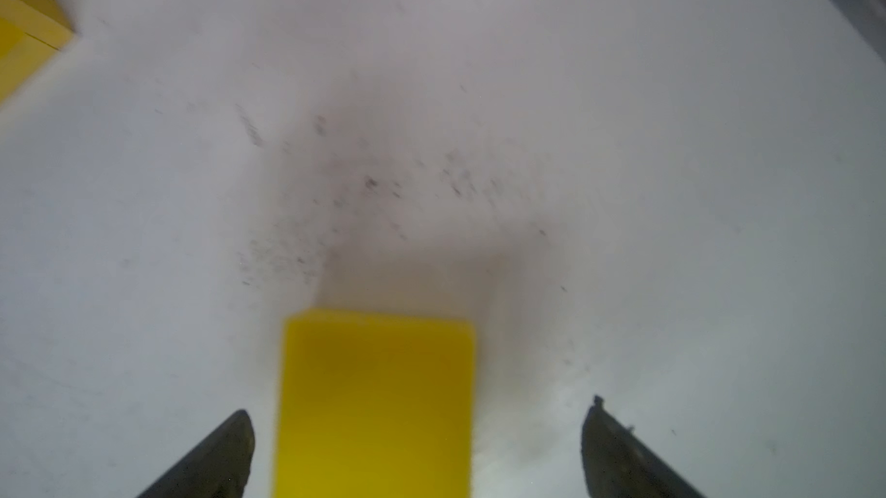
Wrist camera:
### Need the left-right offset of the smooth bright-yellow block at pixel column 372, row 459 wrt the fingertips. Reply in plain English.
The left/right displacement of the smooth bright-yellow block at pixel column 372, row 459 relative to the tool tip is 0.014m to the left.

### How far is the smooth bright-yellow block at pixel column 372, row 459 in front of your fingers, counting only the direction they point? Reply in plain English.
In the pointing direction, the distance still to close between the jaws and the smooth bright-yellow block at pixel column 372, row 459 is 0.006m.

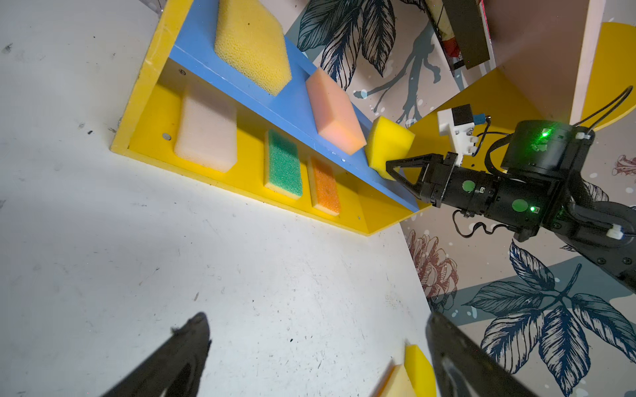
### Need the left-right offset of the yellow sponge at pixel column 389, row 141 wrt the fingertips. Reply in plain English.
The left/right displacement of the yellow sponge at pixel column 389, row 141 relative to the tool tip is 0.127m to the right.

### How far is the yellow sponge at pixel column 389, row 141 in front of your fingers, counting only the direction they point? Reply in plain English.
In the pointing direction, the distance still to close between the jaws and the yellow sponge at pixel column 389, row 141 is 0.308m.

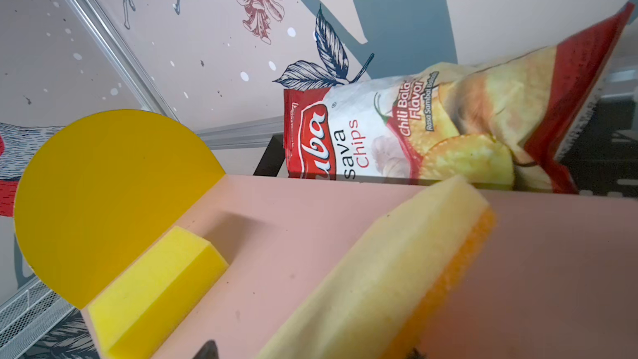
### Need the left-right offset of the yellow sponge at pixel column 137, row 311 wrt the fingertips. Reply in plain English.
The left/right displacement of the yellow sponge at pixel column 137, row 311 relative to the tool tip is 0.108m to the left.

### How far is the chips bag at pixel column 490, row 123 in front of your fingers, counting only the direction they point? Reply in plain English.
In the pointing direction, the distance still to close between the jaws and the chips bag is 0.100m.

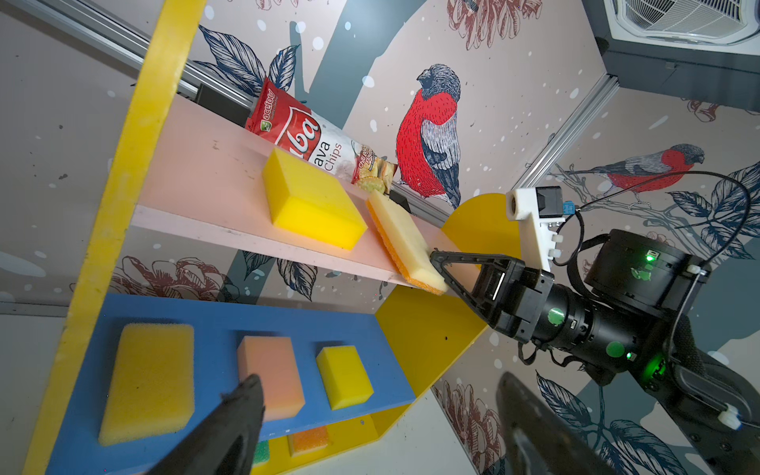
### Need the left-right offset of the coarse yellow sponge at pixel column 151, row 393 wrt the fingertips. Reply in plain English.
The left/right displacement of the coarse yellow sponge at pixel column 151, row 393 relative to the tool tip is 0.231m to the left.

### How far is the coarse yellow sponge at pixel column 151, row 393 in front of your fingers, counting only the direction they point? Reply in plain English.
In the pointing direction, the distance still to close between the jaws and the coarse yellow sponge at pixel column 151, row 393 is 0.117m.

